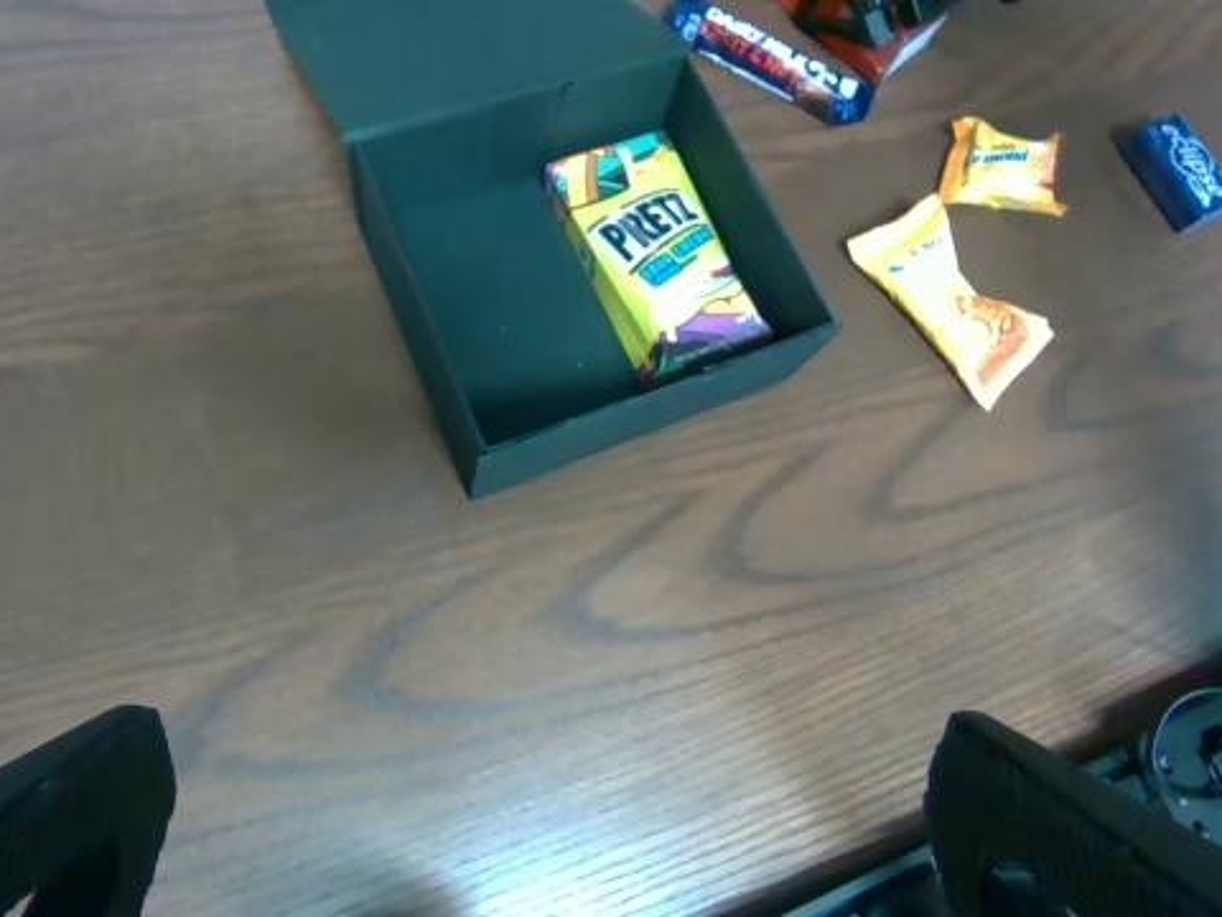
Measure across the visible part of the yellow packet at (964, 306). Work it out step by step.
Real size ≈ 11.8 cm
Endpoints: (892, 225), (1020, 370)
Size in pixels = √((1020 − 892)² + (370 − 225)²) = 193 px
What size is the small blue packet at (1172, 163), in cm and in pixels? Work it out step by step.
Real size ≈ 7.8 cm
Endpoints: (1145, 126), (1213, 219)
Size in pixels = √((1213 − 1145)² + (219 − 126)²) = 115 px
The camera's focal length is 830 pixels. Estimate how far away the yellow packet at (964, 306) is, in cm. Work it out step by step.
Depth = focal length × real size / size in pixels = 830 × 11.8 / 193 = 50.7 cm
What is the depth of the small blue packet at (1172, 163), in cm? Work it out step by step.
Depth = focal length × real size / size in pixels = 830 × 7.8 / 115 = 56.3 cm
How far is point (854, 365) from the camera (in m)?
0.50
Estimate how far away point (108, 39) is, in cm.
50.8
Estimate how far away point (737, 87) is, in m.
0.55
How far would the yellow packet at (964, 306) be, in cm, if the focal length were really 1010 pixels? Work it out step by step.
Depth = focal length × real size / size in pixels = 1010 × 11.8 / 193 = 61.8 cm
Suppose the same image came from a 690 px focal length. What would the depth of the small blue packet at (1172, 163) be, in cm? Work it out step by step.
Depth = focal length × real size / size in pixels = 690 × 7.8 / 115 = 46.8 cm
